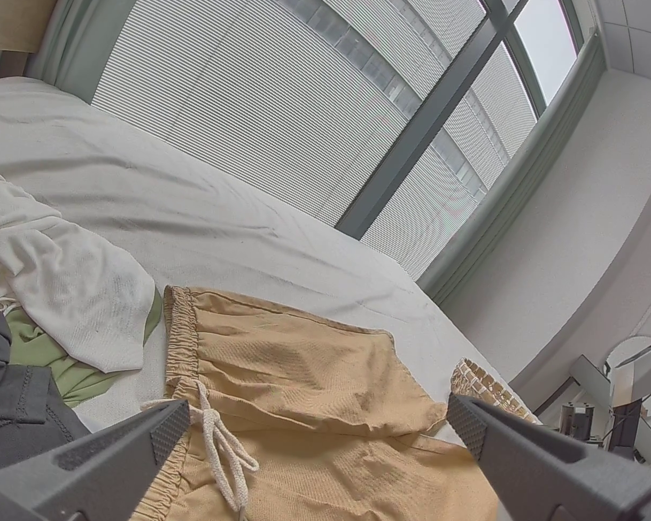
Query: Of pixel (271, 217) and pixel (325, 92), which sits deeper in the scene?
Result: Pixel (325, 92) is the farther one.
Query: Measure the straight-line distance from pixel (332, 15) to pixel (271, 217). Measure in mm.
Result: About 915 mm apart.
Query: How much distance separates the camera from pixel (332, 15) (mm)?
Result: Maybe 926 mm.
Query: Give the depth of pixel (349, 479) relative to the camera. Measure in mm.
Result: 245 mm or so.
